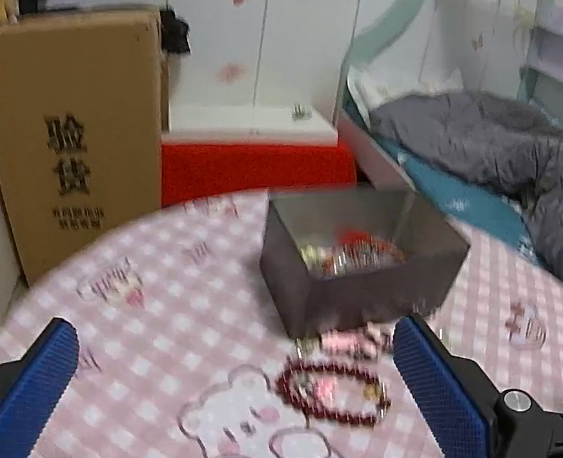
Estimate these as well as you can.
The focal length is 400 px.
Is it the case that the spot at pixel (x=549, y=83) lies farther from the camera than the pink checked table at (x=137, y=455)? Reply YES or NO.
YES

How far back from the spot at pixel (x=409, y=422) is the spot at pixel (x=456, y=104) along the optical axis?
121.2 centimeters farther.

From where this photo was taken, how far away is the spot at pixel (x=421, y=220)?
Maybe 34.5 centimeters.

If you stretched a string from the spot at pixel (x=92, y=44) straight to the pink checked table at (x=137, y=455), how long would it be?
That's roughly 82.1 centimeters.

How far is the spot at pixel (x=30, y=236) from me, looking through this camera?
I'd say 96.4 centimeters.

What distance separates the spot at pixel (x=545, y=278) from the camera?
Maybe 37.7 centimeters.

